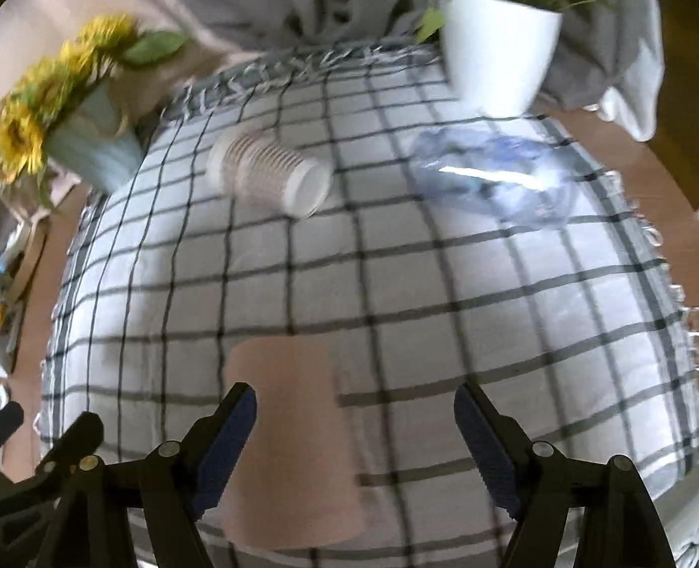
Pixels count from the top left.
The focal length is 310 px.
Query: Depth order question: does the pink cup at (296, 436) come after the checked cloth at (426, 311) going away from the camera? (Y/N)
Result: N
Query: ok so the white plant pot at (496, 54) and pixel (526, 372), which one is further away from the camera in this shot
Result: white plant pot at (496, 54)
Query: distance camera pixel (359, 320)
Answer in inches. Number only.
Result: 8.3
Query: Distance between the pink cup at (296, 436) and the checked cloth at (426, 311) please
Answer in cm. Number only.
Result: 12.1
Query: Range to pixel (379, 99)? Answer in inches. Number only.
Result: 13.5
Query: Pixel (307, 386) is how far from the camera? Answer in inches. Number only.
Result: 7.6
